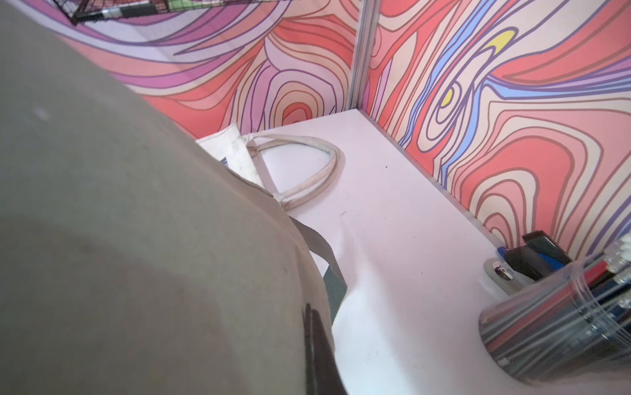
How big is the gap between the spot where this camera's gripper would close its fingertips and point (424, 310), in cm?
29.1

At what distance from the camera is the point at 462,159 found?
42.8 centimetres

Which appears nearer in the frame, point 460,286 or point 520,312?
point 520,312

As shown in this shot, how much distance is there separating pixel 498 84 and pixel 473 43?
0.08 metres

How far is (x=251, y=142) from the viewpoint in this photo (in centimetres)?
52.7

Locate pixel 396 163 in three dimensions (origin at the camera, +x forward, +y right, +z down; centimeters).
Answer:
(50.3, 20.9, -7.1)

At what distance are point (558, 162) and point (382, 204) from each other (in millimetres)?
243

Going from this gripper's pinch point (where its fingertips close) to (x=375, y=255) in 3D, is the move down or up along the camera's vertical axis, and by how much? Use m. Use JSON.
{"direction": "down", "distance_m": 0.038}

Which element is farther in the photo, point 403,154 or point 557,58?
point 403,154

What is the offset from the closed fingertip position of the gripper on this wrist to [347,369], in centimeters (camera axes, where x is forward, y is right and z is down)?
(17.5, 5.1, 14.5)

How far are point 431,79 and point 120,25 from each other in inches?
23.65

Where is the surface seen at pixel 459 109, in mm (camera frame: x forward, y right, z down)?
(411, 288, -153)

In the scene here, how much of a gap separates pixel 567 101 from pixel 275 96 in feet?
1.77

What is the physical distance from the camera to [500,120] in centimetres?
35.8

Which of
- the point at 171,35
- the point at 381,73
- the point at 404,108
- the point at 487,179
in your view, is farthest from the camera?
the point at 381,73

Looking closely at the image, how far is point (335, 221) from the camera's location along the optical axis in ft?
1.33

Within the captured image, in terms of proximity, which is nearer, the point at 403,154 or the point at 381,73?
the point at 403,154

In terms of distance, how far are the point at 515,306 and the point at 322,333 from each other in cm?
30.0

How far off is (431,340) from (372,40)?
0.61m

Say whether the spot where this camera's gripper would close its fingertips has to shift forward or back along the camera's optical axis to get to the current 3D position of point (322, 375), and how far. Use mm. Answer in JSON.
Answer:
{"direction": "back", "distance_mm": 30}

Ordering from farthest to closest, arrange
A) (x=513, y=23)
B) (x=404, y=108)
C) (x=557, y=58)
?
(x=404, y=108)
(x=513, y=23)
(x=557, y=58)

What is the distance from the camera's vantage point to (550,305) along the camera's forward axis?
212 millimetres

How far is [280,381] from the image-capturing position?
0.07 meters

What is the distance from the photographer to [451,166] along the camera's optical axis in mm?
451

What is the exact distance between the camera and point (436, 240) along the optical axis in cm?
38.1

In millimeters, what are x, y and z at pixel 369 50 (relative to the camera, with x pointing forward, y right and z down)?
(578, 169, -357)

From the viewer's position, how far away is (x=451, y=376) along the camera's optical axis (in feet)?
0.87
